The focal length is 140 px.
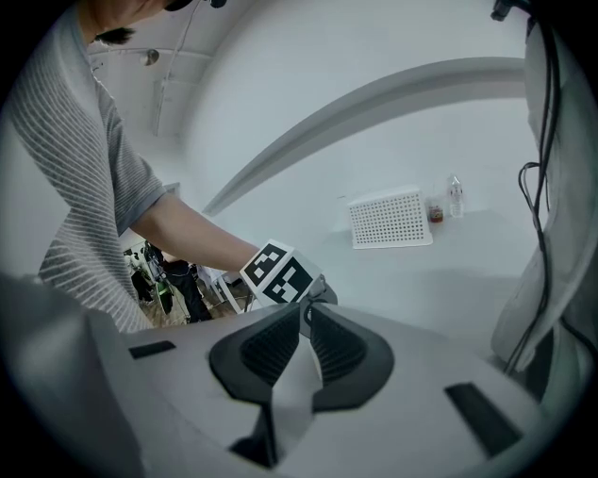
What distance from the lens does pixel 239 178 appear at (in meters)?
1.345

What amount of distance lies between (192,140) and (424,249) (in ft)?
9.109

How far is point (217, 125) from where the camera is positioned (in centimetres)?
113.6

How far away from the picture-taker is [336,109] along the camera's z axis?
615 mm

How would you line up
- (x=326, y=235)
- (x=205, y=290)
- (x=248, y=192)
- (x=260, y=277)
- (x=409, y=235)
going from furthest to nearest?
(x=205, y=290) → (x=248, y=192) → (x=326, y=235) → (x=409, y=235) → (x=260, y=277)

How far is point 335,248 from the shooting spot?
760 millimetres

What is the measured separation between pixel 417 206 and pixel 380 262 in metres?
0.247

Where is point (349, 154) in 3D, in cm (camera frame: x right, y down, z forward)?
(30.7, -51.6, 75.7)

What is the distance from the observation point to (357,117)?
0.627m

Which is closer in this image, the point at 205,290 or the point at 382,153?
the point at 382,153

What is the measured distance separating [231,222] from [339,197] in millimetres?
1656

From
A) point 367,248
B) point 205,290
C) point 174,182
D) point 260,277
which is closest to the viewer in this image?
point 260,277

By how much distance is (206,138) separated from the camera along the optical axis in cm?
133.3

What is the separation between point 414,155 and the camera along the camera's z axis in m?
0.557

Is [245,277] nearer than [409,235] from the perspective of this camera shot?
Yes

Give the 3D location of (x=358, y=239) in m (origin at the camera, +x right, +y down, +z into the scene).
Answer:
(0.273, 0.005, 0.618)

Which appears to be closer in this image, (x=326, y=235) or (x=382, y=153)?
(x=382, y=153)

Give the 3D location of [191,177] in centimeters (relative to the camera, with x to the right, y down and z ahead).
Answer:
(-191.3, -107.2, 203.5)

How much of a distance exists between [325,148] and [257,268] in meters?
0.934

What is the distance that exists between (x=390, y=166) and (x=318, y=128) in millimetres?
516

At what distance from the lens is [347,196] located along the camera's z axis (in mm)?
884

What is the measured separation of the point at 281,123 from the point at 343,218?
772 millimetres

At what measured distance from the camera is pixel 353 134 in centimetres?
69.1
